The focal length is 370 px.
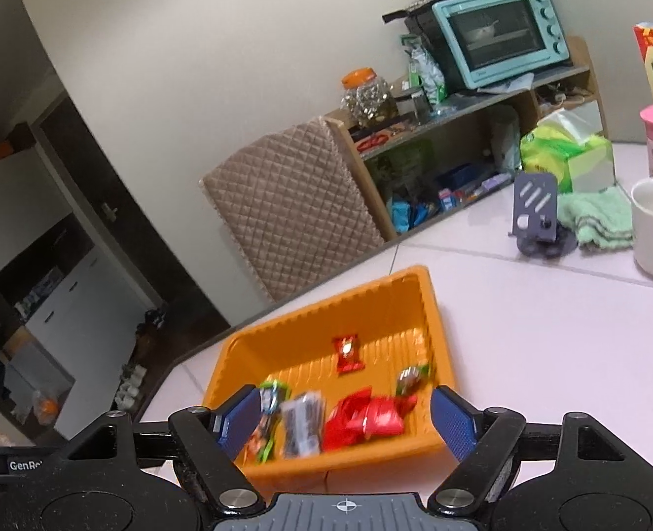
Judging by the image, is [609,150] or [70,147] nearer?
[609,150]

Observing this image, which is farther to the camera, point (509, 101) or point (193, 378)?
point (509, 101)

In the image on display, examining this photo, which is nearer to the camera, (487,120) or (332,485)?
(332,485)

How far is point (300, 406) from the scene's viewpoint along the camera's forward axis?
370 mm

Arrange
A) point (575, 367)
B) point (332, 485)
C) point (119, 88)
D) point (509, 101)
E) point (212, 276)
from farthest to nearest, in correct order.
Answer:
point (212, 276)
point (119, 88)
point (509, 101)
point (332, 485)
point (575, 367)

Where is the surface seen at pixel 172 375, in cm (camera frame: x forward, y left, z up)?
(61.1, 28.4, -19.5)

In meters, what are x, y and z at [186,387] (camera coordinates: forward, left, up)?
(0.557, 0.236, -0.197)

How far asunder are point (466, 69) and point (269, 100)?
66.6 centimetres

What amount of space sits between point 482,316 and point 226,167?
0.93 meters

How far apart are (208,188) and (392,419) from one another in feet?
3.25

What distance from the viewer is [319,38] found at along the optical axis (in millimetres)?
1118

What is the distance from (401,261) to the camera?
0.55m

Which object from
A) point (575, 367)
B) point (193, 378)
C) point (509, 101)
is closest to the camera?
point (575, 367)

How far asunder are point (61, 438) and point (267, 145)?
75.48 inches

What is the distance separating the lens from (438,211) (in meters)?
1.09

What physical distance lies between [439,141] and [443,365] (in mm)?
1244

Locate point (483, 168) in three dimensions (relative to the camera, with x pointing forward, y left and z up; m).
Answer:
(1.226, -0.564, 0.367)

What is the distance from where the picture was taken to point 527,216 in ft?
1.31

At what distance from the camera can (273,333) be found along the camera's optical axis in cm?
45.2

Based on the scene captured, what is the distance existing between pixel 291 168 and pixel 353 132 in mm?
246

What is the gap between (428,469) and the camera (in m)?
0.27

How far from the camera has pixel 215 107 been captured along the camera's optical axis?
46.66 inches

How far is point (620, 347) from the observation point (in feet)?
0.83
